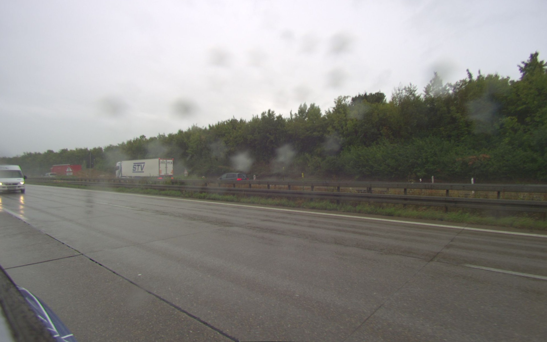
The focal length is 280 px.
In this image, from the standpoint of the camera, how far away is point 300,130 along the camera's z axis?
4477 cm

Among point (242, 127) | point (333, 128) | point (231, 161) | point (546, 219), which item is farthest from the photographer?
point (242, 127)

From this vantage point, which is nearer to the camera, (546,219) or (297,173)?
(546,219)

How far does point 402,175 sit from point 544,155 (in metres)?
12.2

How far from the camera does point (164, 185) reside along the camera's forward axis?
20.6m

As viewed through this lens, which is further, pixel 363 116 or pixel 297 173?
pixel 297 173

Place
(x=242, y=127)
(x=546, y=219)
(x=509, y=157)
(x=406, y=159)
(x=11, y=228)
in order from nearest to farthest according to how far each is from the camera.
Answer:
(x=546, y=219) < (x=11, y=228) < (x=509, y=157) < (x=406, y=159) < (x=242, y=127)

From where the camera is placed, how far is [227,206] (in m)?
13.1

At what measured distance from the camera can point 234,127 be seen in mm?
61830

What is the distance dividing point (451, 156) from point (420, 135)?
5.79m

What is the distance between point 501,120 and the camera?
29.0m

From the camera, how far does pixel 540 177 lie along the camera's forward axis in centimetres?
2552

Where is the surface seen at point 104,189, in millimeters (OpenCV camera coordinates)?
(-16019, 1790, 27610)

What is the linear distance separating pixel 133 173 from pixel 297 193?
1781 inches

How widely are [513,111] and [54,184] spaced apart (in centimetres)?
5671

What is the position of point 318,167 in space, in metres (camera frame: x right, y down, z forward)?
(7.32, -0.33, 42.70)

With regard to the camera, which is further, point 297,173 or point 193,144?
point 193,144

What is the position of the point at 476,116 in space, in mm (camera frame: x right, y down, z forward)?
(23143, -5819, 31731)

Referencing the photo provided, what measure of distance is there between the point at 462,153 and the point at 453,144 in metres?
2.54

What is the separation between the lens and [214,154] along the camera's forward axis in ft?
199

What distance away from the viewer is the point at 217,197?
1611 cm

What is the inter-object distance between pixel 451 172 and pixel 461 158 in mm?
2085

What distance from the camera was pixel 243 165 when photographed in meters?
53.9
